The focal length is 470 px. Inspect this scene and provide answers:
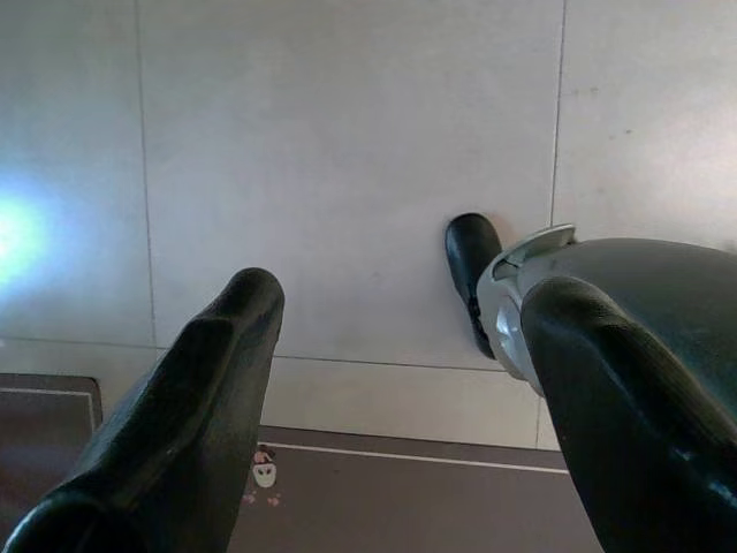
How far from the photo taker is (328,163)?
610mm

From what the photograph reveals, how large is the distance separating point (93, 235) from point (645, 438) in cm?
74.9

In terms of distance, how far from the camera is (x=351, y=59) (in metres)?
0.590

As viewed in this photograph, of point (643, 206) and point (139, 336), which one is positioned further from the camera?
point (139, 336)

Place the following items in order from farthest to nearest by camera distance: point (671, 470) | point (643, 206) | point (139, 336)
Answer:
point (139, 336), point (643, 206), point (671, 470)

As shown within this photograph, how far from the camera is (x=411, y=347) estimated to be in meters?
0.637

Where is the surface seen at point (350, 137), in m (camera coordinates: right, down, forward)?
(-0.029, -0.174, 0.602)

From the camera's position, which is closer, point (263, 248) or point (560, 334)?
point (560, 334)

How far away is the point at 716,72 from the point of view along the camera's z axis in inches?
21.38

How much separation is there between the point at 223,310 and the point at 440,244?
1.788 ft

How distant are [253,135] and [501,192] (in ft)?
1.078

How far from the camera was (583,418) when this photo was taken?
0.259 ft

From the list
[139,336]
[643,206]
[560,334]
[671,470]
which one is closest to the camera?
[671,470]

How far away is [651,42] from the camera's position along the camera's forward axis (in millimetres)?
547

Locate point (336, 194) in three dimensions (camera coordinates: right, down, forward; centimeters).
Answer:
(-4.8, -10.4, 61.5)

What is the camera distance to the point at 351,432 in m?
0.660

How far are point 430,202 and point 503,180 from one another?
3.74 inches

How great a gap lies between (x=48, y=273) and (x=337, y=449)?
494mm

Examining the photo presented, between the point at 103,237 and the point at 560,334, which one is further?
the point at 103,237

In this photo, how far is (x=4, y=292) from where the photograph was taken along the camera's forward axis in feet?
2.313

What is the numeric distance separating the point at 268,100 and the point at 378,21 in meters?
0.169

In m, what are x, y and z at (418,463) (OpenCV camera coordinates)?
(0.061, 0.258, 0.639)

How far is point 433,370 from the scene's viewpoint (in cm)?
63.8
